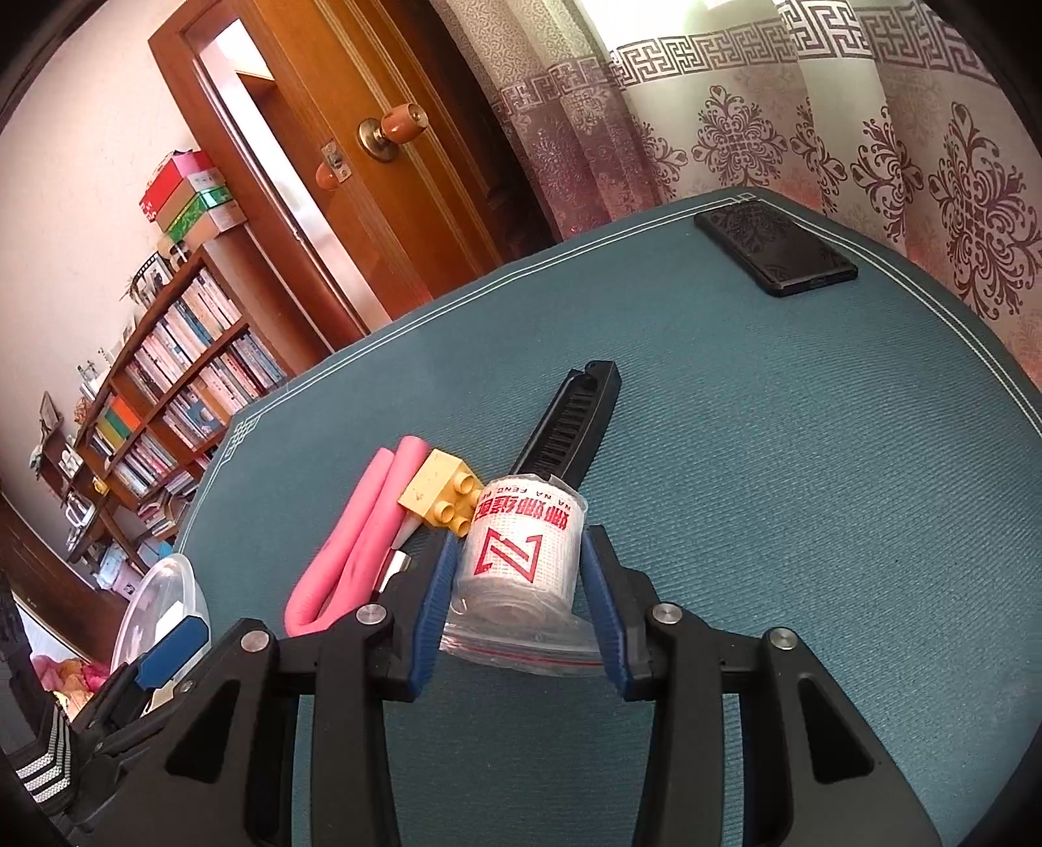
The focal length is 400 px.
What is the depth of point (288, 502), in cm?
28.5
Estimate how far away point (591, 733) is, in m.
0.105
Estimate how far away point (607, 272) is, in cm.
30.8
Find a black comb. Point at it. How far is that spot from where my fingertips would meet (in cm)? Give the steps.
Where the fingertips would meet: pixel (517, 545), depth ≈ 12.9 cm
Black comb: pixel (562, 445), depth ≈ 18.1 cm
Forward = object depth - fingertip depth = 18.1 - 12.9 = 5.2 cm
Right of the fingertips ≈ 2.1 cm
Down from the fingertips ≈ -3.2 cm
Straight-line distance = sqrt(forward^2 + right^2 + down^2) = sqrt(5.2^2 + 2.1^2 + (-3.2)^2) = 6.5 cm
